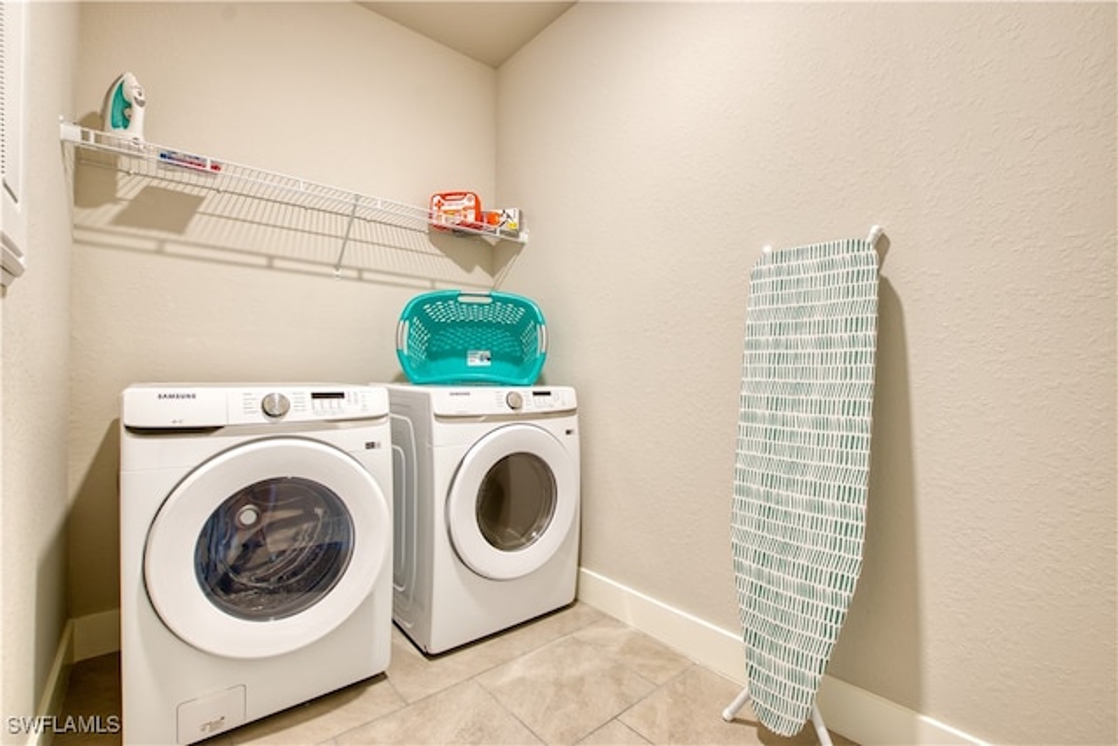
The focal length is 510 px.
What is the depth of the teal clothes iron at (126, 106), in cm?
150.0
